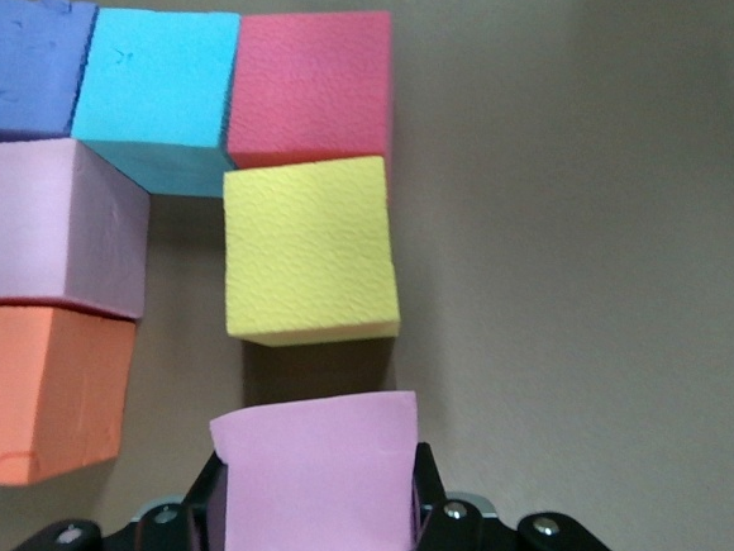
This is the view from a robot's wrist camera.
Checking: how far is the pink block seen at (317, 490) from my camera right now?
12.6 cm
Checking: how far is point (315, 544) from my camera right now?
12.1 cm
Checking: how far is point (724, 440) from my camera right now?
20.8 cm
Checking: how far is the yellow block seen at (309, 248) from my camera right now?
17.0 cm
